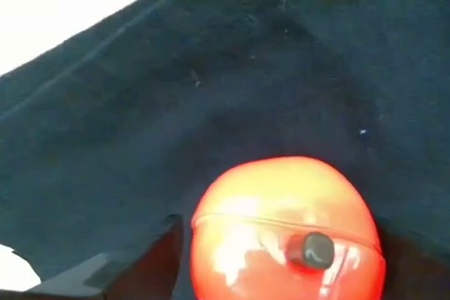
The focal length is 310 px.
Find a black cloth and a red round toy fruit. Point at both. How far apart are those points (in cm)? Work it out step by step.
Black cloth: pixel (386, 87), depth ~ 8.2 cm
Red round toy fruit: pixel (289, 265), depth ~ 7.5 cm
Difference in the image plane ~ 5.3 cm
Depth difference = 8.2 - 7.5 = 0.7 cm
Straight-line distance = sqrt(difference in the image plane**2 + depth difference**2) = sqrt(5.3**2 + 0.7**2) = 5.3 cm
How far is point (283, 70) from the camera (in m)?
0.08
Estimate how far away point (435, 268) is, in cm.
6.9
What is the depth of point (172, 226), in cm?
9.3
